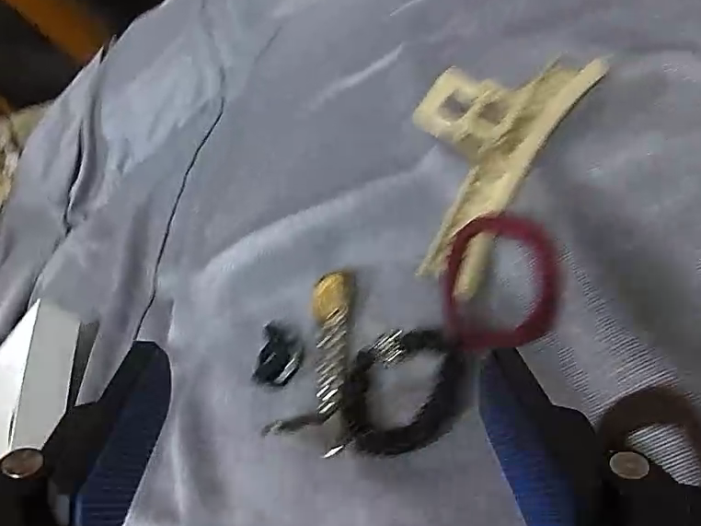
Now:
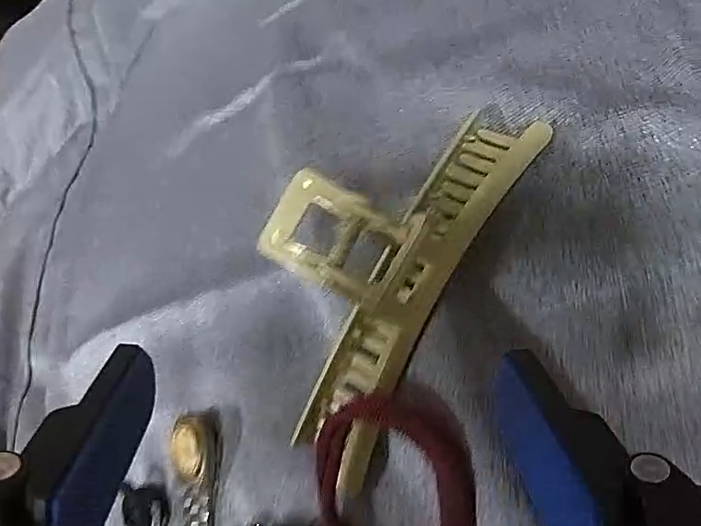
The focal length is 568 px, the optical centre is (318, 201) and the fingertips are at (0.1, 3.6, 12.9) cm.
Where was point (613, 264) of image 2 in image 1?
[647, 143]
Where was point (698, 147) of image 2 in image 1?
out of view
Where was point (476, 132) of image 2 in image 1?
[553, 70]
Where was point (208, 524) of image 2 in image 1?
[342, 351]
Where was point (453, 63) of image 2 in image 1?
[538, 33]
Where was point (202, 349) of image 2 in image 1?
[344, 229]
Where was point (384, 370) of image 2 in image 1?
[494, 206]
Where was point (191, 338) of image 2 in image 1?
[333, 224]
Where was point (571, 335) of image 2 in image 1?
[620, 184]
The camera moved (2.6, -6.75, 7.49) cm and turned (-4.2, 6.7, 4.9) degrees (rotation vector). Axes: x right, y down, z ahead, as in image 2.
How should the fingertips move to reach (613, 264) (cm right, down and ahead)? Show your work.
Same point in image 1: (647, 143)
Lens distortion: too large to triangulate
Depth by eye ≈ 13.9 cm
Right of the camera ≈ 8.0 cm
Down from the camera ≈ 1.7 cm
From the fingertips = (right, down, depth) - fingertips = (8.0, 1.7, 13.9) - (0.1, 3.6, 12.9) = (7.9, -1.9, 1.0) cm
Would closing now pinch that exact spot? no
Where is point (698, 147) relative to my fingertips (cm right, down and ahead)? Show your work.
Same point in image 1: out of view, so can't triangulate
Depth by eye ≈ 13.6 cm
Right of the camera ≈ 10.9 cm
Down from the camera ≈ -1.6 cm
From the fingertips = (right, down, depth) - fingertips = (10.9, -1.6, 13.6) - (0.1, 3.6, 12.9) = (10.8, -5.2, 0.7) cm
Would closing now pinch that exact spot? no
